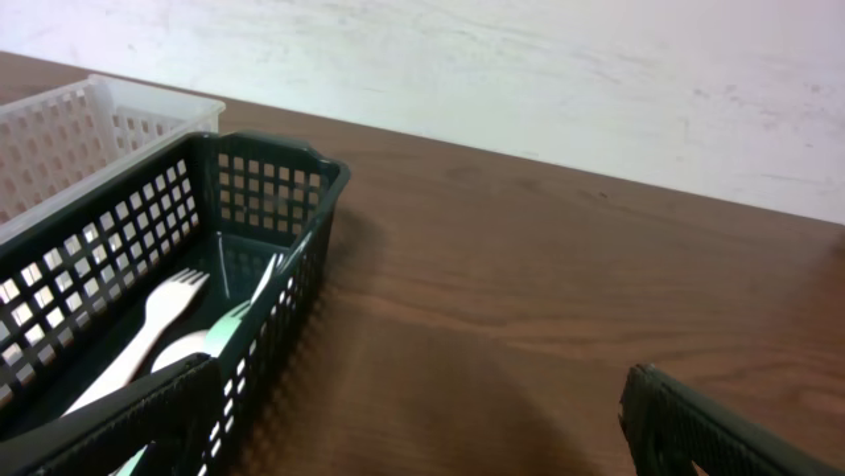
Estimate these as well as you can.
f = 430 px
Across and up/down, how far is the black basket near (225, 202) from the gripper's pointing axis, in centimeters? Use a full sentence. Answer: To center the black basket near (225, 202) on the tool axis, the gripper moves 15.5 centimeters to the left and 4.5 centimeters down.
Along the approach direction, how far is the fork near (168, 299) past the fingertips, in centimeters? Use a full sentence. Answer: Looking down the gripper's axis, the fingertips are behind the fork near (168, 299) by 16.5 centimeters.
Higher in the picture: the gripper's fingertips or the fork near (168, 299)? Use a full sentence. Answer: In the picture, the fork near (168, 299) appears higher than the gripper's fingertips.
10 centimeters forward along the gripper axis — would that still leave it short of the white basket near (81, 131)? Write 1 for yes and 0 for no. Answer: 1
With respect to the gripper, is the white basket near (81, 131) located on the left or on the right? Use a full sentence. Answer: Relative to the gripper, the white basket near (81, 131) is on the left.
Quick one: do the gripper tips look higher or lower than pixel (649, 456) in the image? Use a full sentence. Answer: In the image, the gripper tips appear higher than pixel (649, 456).
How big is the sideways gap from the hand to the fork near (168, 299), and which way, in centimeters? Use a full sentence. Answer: Measured left/right from the fingertips, the fork near (168, 299) sits 16.6 centimeters to the left.
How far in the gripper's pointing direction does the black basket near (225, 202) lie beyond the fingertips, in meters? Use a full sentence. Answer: The remaining forward travel before the fingers are even with the black basket near (225, 202) is 0.246 meters.
